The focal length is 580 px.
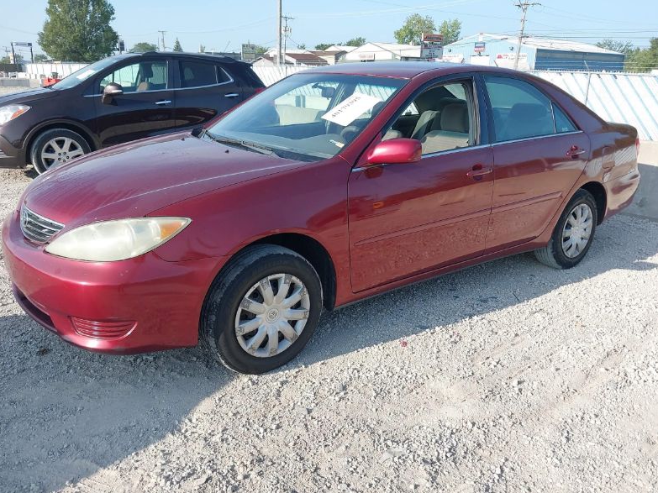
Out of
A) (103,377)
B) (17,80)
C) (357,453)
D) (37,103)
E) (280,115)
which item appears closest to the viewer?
(357,453)

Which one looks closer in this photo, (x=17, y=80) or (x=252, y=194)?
(x=252, y=194)

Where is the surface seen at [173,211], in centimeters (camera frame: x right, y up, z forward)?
(-75, 17, 278)

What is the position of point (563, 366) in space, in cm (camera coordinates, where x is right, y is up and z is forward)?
(140, -72, 345)

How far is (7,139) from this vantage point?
710 centimetres

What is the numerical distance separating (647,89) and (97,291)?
12.2 m

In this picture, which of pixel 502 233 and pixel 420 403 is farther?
pixel 502 233

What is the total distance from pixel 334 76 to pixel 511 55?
73773 millimetres

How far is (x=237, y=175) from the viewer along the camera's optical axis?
10.2 ft

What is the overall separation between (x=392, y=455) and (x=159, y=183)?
1.80 metres

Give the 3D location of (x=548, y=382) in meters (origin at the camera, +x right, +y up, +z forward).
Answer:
(1.25, -0.77, 3.27)

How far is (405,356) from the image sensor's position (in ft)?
11.4

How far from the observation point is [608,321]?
4057 mm

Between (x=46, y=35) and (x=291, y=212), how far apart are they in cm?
8780

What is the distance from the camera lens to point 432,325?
3.88 meters

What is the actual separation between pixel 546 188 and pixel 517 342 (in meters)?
1.36

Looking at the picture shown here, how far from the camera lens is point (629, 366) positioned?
347 centimetres

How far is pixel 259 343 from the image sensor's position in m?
3.11

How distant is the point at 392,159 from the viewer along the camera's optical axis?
333cm

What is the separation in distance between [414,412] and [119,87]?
6.14 metres

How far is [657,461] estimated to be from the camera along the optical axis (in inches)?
105

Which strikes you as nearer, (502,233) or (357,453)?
(357,453)

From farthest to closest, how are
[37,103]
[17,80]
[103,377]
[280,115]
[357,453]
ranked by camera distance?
[17,80] → [37,103] → [280,115] → [103,377] → [357,453]
